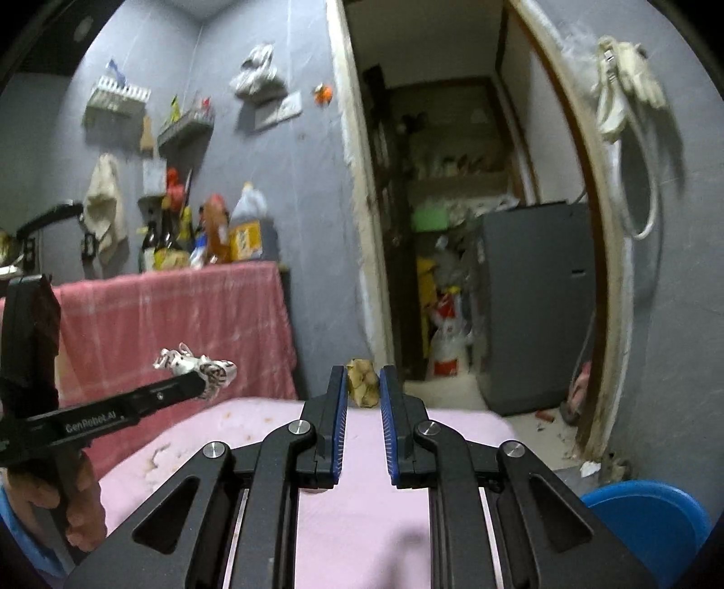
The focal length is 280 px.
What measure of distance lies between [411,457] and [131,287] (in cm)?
44.3

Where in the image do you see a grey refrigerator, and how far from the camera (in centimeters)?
(539, 308), 90.2 centimeters

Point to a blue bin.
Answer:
[652, 526]

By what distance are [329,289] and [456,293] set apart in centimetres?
106.1

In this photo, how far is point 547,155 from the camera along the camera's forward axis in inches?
43.44

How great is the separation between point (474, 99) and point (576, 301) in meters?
1.696

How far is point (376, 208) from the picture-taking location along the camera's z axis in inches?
28.79

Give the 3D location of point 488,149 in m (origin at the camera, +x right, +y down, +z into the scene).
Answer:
(0.931, -1.094, 1.622)

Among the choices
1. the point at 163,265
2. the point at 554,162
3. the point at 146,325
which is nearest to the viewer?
the point at 146,325

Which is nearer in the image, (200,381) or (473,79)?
(200,381)

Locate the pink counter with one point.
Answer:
[362, 521]

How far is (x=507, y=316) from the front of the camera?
3.086ft

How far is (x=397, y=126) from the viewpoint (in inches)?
70.53

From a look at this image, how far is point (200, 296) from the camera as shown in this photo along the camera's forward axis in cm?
45.7

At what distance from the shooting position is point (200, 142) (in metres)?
0.827

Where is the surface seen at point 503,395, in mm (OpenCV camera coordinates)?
(599, 384, 996)

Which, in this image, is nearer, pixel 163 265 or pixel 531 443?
pixel 163 265

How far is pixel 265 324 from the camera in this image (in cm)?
64.0

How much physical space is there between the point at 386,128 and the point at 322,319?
1.283m

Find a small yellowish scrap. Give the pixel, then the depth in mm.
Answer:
(362, 383), 123 mm

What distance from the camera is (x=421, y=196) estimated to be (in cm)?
183.3
